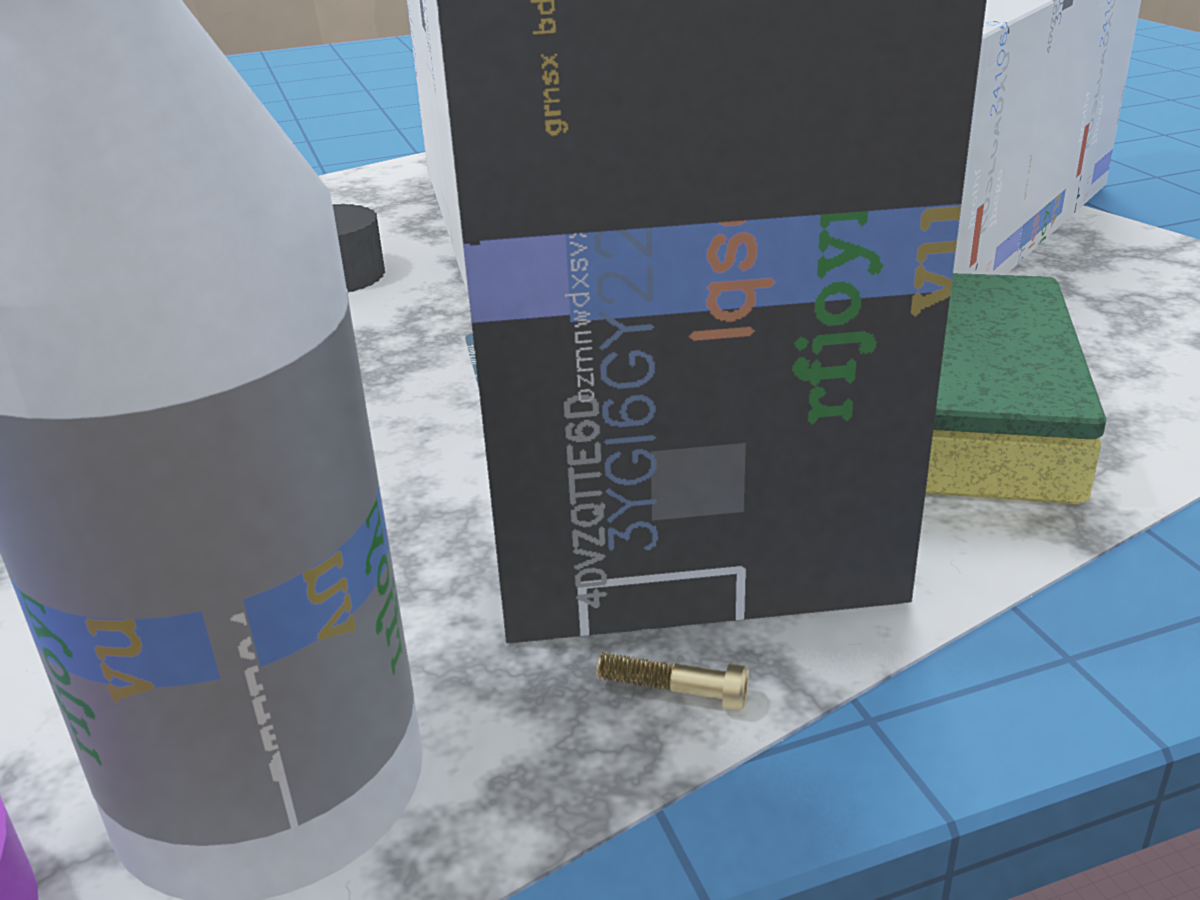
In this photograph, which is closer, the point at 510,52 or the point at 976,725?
the point at 510,52

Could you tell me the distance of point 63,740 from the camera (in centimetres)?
23.8

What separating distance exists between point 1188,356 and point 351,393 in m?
0.290

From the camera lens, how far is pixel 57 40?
0.467 feet

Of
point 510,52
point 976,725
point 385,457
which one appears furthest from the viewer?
point 385,457

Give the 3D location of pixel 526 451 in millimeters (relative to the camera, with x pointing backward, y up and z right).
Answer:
(-233, 0, -15)

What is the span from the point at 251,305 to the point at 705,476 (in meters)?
0.112

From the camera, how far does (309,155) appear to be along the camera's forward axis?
0.597 meters

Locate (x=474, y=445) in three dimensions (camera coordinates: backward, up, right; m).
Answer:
(-0.334, 0.001, -0.036)

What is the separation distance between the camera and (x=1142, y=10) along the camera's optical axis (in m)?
3.566

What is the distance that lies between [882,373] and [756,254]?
3.8 centimetres

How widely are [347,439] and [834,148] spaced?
10.1 centimetres

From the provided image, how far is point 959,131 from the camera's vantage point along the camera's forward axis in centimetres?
20.8

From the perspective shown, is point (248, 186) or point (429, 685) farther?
point (429, 685)

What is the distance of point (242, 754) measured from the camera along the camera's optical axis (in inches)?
7.30

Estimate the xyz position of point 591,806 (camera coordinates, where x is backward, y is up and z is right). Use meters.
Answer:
(-0.217, -0.067, -0.002)

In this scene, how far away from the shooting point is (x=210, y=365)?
154mm

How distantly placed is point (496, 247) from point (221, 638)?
84mm

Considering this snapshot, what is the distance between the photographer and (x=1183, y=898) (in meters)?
1.132

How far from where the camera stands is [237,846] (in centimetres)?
19.5

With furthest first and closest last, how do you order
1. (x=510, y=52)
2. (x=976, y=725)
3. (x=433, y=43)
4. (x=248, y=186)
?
(x=433, y=43)
(x=976, y=725)
(x=510, y=52)
(x=248, y=186)

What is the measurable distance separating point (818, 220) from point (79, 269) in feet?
0.421

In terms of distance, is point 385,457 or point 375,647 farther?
point 385,457
